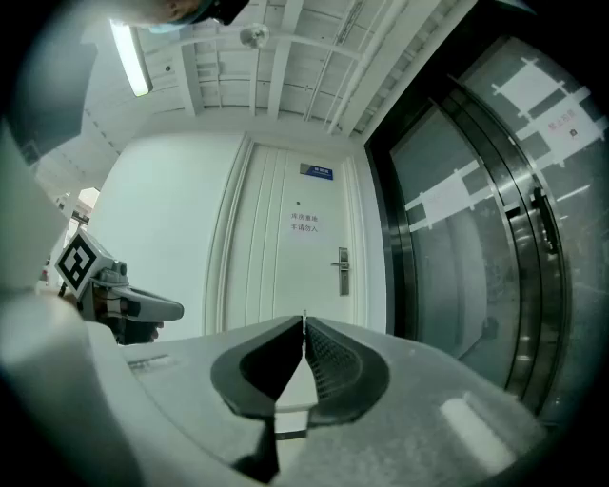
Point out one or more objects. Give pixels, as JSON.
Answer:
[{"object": "key", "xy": [304, 325]}]

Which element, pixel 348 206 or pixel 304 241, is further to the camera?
pixel 348 206

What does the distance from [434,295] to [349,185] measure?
101.3 cm

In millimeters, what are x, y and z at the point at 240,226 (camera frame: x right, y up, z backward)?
(-414, 100, -866)

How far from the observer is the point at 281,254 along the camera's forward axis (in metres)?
0.891

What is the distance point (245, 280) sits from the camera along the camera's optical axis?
803mm

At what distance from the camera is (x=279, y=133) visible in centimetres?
109.0

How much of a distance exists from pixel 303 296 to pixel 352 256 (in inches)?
17.06

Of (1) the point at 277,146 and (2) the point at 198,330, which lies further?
(1) the point at 277,146

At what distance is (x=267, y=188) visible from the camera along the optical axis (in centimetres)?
97.4

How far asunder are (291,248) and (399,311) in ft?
2.911

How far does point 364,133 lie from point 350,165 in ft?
2.089

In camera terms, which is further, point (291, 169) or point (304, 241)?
point (291, 169)

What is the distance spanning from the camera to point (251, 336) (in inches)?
2.81

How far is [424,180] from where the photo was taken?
802 mm

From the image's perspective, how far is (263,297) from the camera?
0.805m

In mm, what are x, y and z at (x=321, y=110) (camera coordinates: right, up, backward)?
(166, 1385, -1190)

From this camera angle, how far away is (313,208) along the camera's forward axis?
1018 mm
